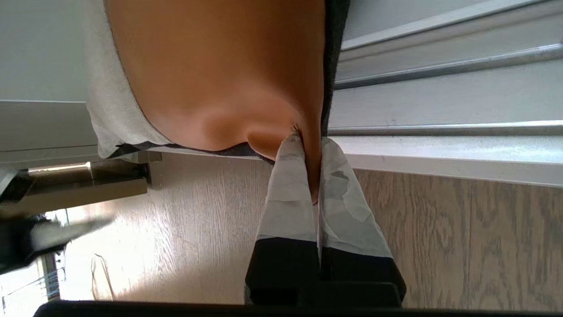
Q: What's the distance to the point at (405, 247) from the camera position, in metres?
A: 0.308 metres
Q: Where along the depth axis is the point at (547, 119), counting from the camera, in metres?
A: 0.170 metres
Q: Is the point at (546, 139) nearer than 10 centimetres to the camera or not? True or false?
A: false
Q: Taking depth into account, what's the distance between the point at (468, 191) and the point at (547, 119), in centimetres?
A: 10.6 centimetres
